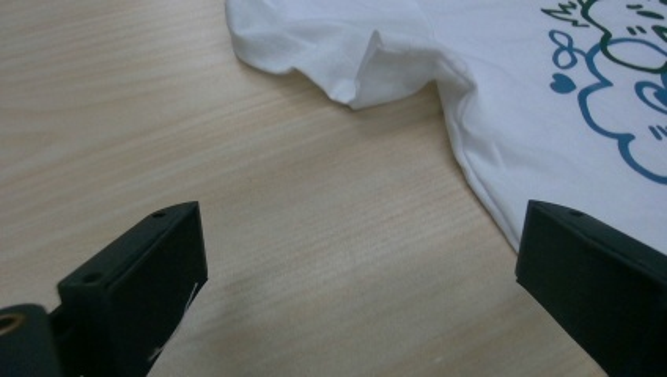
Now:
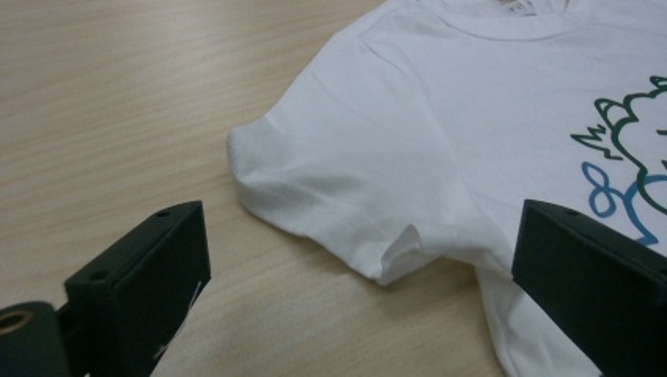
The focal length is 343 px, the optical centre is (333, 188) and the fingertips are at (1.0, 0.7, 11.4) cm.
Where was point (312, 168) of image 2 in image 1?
[299, 24]
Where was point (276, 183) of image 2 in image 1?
[267, 32]
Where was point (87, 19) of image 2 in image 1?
out of view
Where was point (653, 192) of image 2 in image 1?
[615, 50]
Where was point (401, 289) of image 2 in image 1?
[375, 117]
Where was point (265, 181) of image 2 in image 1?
[258, 32]
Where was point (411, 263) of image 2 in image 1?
[379, 85]
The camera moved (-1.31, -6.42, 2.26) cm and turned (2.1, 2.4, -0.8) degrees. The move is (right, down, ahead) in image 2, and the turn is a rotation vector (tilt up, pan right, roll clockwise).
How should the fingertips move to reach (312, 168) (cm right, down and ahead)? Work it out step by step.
Same point in image 1: (299, 24)
Lens distortion: small
With the camera's turn undone = (299, 24) rotated by (-2.1, -2.4, 0.8) degrees = (287, 38)
Shift in y = 38 - 168 = -130 px
Pixels from centre = 38 - 188 = -150 px
Depth = (focal length * move down - pixels from centre * move ahead) / shift = (343 * (-6.42) - (-150) * 2.26) / (-130) = (-2202.06 - (-339)) / (-130) = -1863.06 / (-130) = 14.3 cm
Right of the camera = (x - centre x) * depth / focal length = (312 - 333) * 14.3 / 343 = -0.9 cm
Down from the camera = (y - centre y) * depth / focal length = (168 - 188) * 14.3 / 343 = -0.8 cm
Offset = (right, down, depth) - fingertips = (-0.9, -0.8, 14.3) - (1.0, 0.7, 11.4) = (-1.9, -1.5, 2.9) cm
Between the fingers? no
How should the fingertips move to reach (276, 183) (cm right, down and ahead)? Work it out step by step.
Same point in image 1: (267, 32)
Lens distortion: small
With the camera's turn undone = (267, 32) rotated by (-2.1, -2.4, 0.8) degrees = (255, 45)
Shift in y = 45 - 183 = -138 px
Pixels from centre = 45 - 188 = -143 px
Depth = (focal length * move down - pixels from centre * move ahead) / shift = (343 * (-6.42) - (-143) * 2.26) / (-138) = (-2202.06 - (-323.18)) / (-138) = -1878.88 / (-138) = 13.6 cm
Right of the camera = (x - centre x) * depth / focal length = (276 - 333) * 13.6 / 343 = -2.3 cm
Down from the camera = (y - centre y) * depth / focal length = (183 - 188) * 13.6 / 343 = -0.2 cm
Offset = (right, down, depth) - fingertips = (-2.3, -0.2, 13.6) - (1.0, 0.7, 11.4) = (-3.3, -0.9, 2.2) cm
Between the fingers? no
